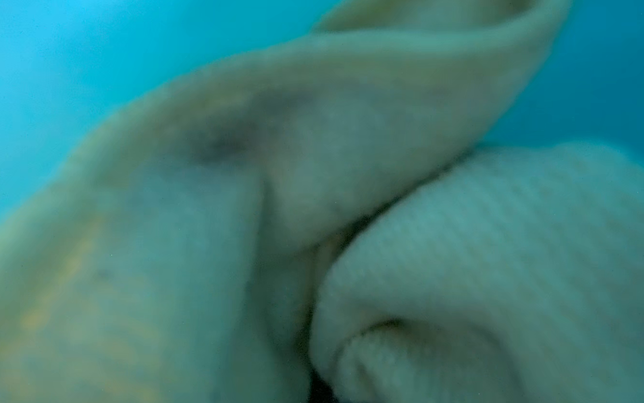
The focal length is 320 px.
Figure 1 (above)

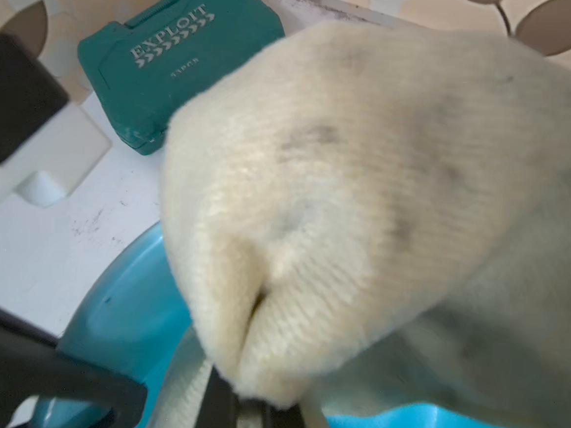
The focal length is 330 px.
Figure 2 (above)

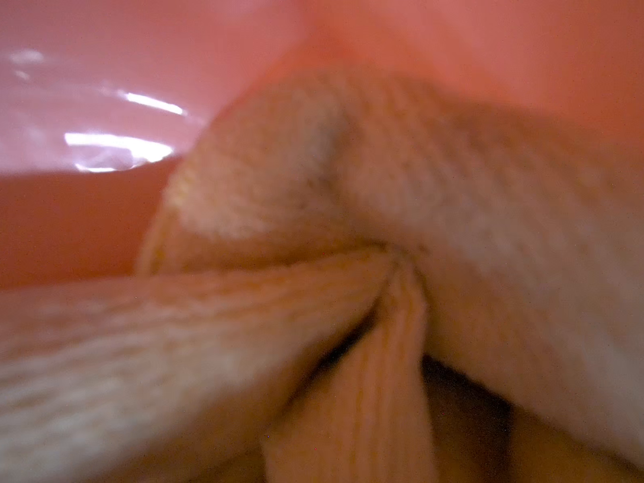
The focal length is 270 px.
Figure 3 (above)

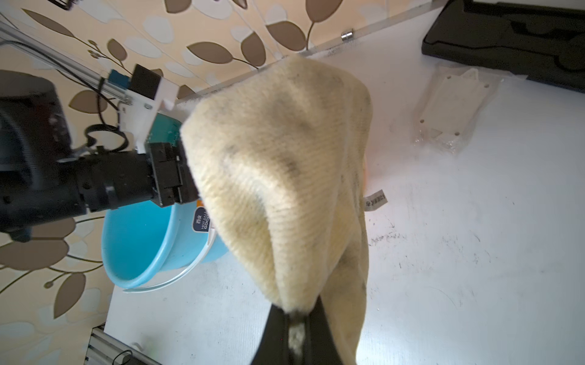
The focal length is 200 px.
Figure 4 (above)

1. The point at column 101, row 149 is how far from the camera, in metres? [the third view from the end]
0.110 metres
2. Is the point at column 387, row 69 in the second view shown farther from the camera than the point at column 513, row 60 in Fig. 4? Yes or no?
No
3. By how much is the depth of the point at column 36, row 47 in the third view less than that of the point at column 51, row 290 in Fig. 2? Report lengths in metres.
0.298 metres
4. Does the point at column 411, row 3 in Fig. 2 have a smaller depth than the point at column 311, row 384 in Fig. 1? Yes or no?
No
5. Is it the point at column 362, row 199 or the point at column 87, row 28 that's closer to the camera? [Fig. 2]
The point at column 362, row 199
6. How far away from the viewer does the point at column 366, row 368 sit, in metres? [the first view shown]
0.079 metres
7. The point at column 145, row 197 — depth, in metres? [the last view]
0.242 metres
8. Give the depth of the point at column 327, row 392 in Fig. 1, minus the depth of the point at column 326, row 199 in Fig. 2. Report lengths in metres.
0.022 metres
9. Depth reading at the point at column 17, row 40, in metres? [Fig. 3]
0.058 metres
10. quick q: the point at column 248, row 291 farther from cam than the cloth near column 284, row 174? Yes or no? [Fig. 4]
Yes
